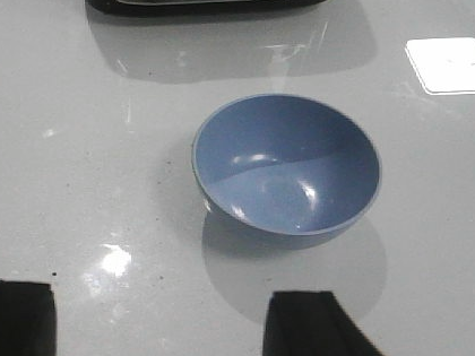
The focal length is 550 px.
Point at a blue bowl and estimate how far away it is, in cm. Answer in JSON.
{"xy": [282, 162], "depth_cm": 45.8}
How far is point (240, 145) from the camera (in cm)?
45.1
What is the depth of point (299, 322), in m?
0.100
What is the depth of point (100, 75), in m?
0.538
